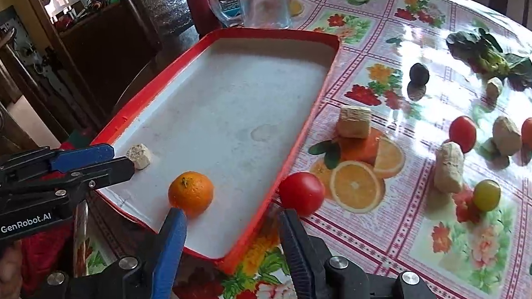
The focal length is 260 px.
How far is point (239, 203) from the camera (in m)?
0.197
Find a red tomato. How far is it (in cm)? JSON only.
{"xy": [301, 189], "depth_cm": 16.5}
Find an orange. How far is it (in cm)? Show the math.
Location: (191, 191)
Endpoints: (174, 180), (209, 205)
Apparent size = sqrt((209 - 174)^2 + (205 - 180)^2) = 43 px
Actual size: about 3.3 cm
Depth = focal length * actual size / apparent size = 260 * 3.3 / 43 = 20.0 cm
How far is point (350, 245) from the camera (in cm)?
15.2
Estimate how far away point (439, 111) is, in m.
0.202
